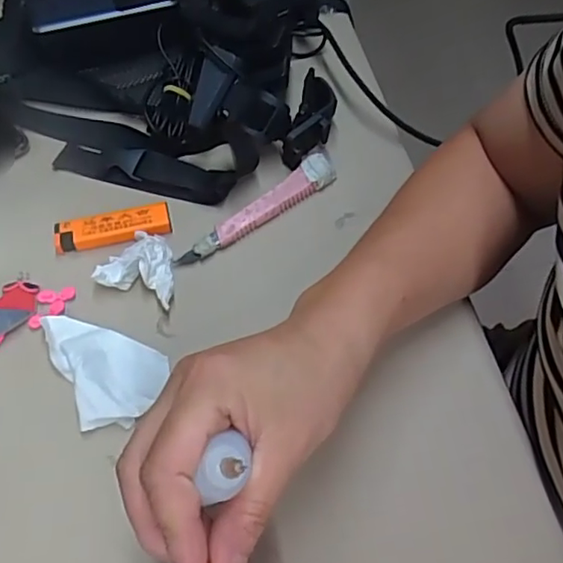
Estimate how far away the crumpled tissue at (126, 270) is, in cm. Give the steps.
Endpoints: (93, 270), (172, 303)
Physical size ≈ 5.8 cm
Size in the image = √((172 − 93)² + (303 − 270)²) = 86 px
Focal length ≈ 580 px
Distance from the camera = focal length × physical size / size in the image = 580 × 5.8 / 86 = 39.1 cm
